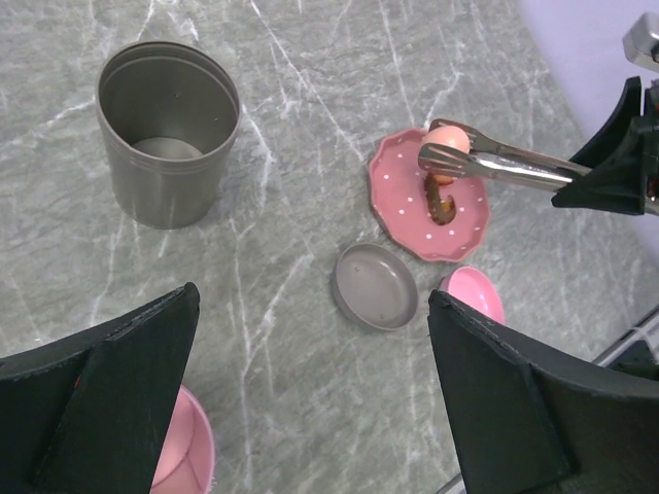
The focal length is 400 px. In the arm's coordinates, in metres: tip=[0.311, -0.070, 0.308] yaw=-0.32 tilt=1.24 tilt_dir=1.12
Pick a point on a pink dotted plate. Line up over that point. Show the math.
Pink dotted plate: pixel (402, 211)
Going straight down, the gripper lands at: (213, 355)
Error right in the image ≈ 0.223 m
Error up in the image ≈ 0.196 m
Image right, in the arm's axes = (cos(yaw), sin(yaw)) = (cos(-0.32), sin(-0.32)) = (0.949, -0.315)
Image up, in the arm's axes = (-sin(yaw), cos(yaw)) = (0.315, 0.949)
Move = error right × image right + error up × image up = 0.223 × (0.949, -0.315) + 0.196 × (0.315, 0.949) = (0.273, 0.116) m
Target = tip + move = (0.311, -0.070) + (0.273, 0.116) = (0.584, 0.046) m
Distance to move = √(0.273² + 0.116²) = 0.297 m
Lined up before the move (within 0.02 m)? 0.297 ≥ 0.02, so no
